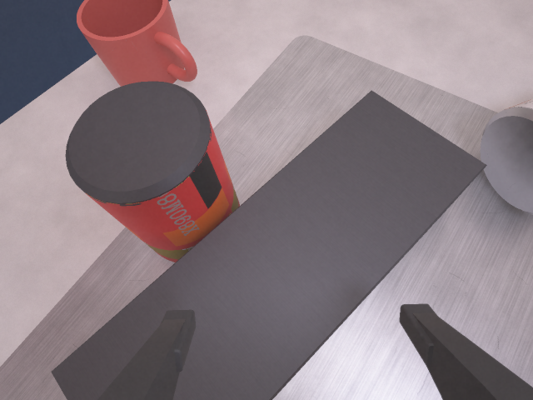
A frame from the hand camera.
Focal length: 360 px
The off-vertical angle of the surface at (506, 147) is 0 deg.
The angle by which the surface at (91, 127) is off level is 0 deg.
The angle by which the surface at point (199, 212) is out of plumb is 0 deg.
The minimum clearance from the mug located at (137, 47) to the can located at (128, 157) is 3 in.
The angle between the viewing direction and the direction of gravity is 26 deg.
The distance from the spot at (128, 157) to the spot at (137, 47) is 6 in.
